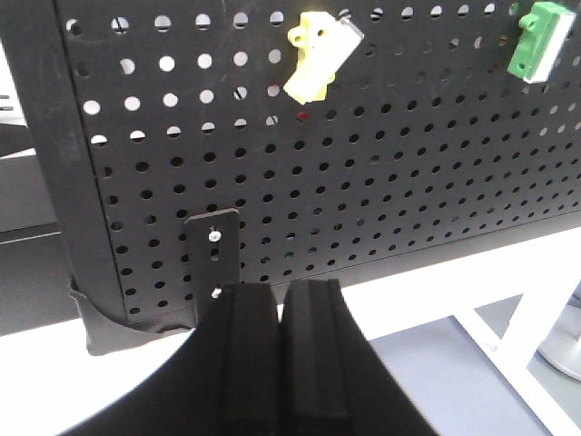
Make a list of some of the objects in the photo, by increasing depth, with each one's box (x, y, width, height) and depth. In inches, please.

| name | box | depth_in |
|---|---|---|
| yellow plastic part | [283, 11, 81, 93] | 7.6 |
| green plastic part | [507, 2, 69, 81] | 9.0 |
| black perforated metal panel | [55, 0, 526, 321] | 10.4 |

